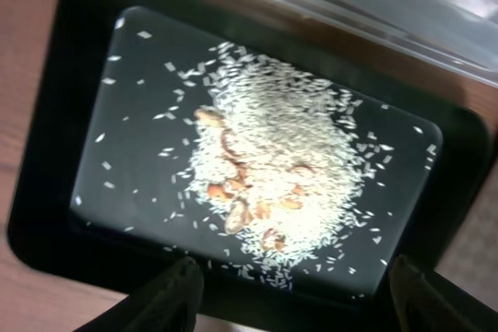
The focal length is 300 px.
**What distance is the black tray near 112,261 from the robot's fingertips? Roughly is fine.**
The black tray near 112,261 is 18 centimetres away.

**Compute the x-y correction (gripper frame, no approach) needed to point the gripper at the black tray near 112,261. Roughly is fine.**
It's 13 centimetres to the left and 8 centimetres down in the gripper's frame.

